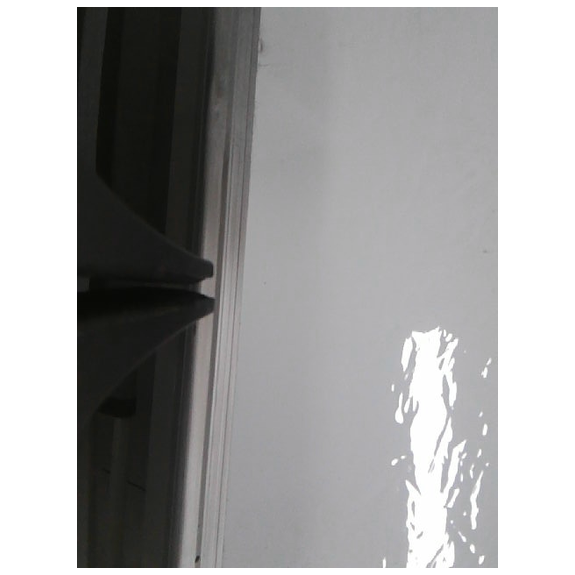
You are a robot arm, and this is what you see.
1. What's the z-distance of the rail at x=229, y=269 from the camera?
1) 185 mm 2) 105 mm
1
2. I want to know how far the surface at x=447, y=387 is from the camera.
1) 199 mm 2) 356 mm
1
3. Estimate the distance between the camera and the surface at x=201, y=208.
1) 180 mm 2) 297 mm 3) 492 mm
1
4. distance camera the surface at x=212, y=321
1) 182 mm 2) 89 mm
1
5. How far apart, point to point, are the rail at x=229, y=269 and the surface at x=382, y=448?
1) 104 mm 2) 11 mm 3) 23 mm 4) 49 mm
1
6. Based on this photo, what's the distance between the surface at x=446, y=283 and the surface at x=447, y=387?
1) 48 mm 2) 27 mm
1
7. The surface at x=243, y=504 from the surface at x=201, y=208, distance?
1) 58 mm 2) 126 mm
2
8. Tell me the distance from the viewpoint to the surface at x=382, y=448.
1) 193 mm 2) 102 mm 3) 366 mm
1
